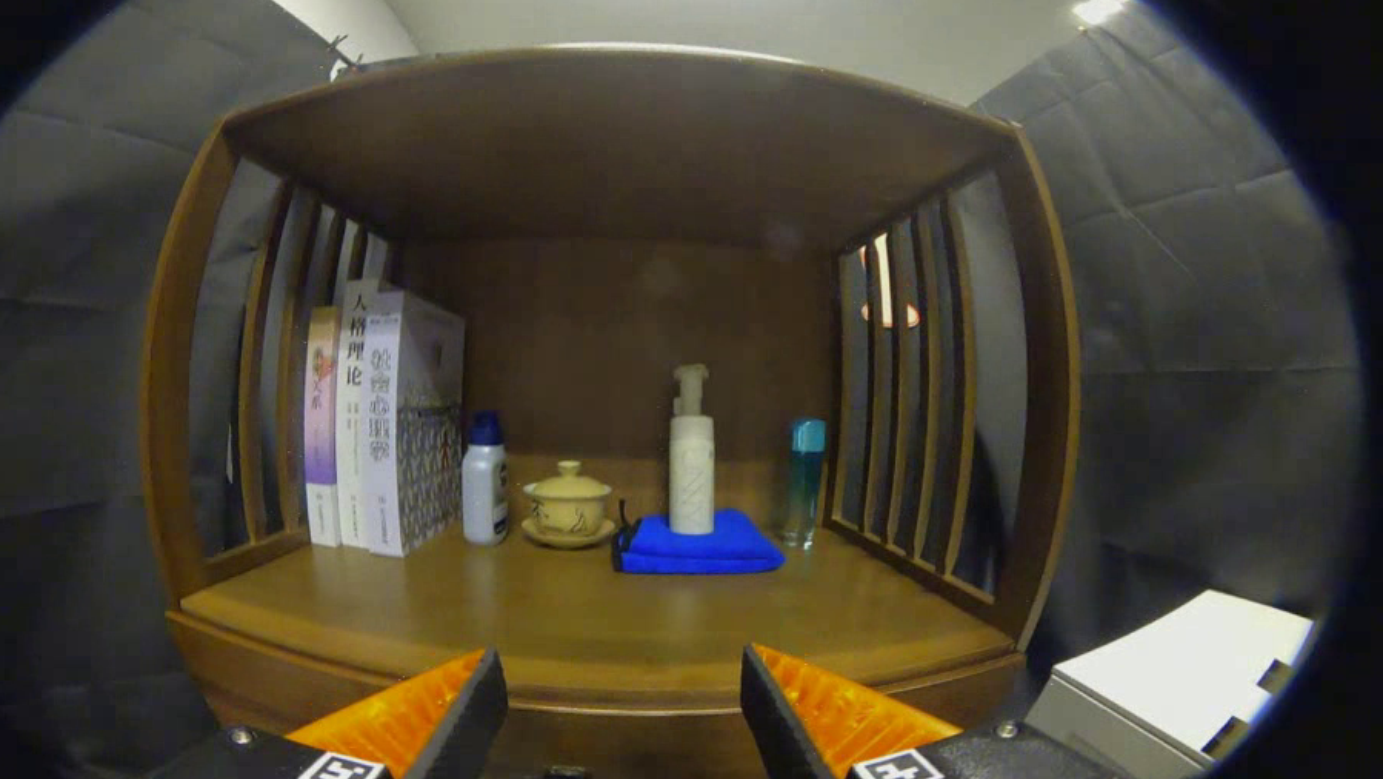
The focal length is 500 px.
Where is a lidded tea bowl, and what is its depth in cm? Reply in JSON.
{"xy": [568, 504], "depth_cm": 43.3}
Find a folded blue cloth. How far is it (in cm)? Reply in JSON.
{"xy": [697, 544], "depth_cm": 41.0}
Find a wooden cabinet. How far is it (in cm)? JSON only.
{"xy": [609, 159], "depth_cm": 33.4}
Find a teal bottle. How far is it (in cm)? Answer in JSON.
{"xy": [805, 481], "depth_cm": 46.5}
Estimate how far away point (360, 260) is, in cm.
44.1
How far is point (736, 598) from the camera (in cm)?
34.2
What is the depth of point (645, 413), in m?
0.556
